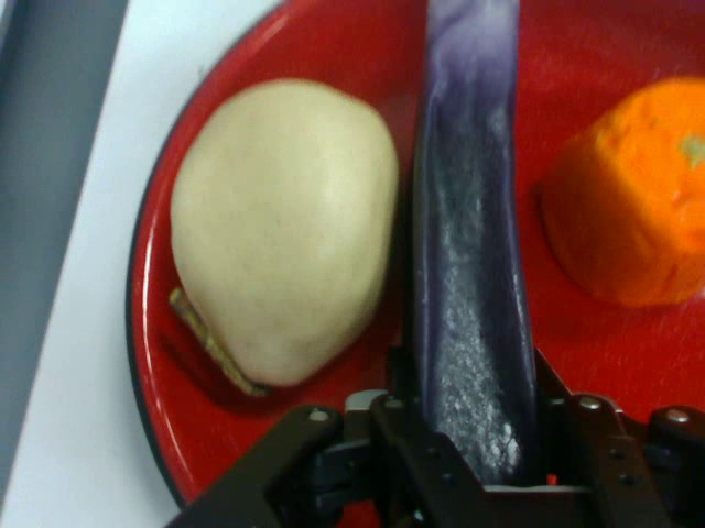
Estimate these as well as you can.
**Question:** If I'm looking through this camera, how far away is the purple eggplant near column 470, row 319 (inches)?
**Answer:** 6

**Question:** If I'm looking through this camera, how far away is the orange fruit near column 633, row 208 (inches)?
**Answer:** 8

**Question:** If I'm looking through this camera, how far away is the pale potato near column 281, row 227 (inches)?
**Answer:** 8

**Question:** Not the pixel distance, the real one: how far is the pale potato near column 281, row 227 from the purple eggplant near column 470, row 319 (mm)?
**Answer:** 63

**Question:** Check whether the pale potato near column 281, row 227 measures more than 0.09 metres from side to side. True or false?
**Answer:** False

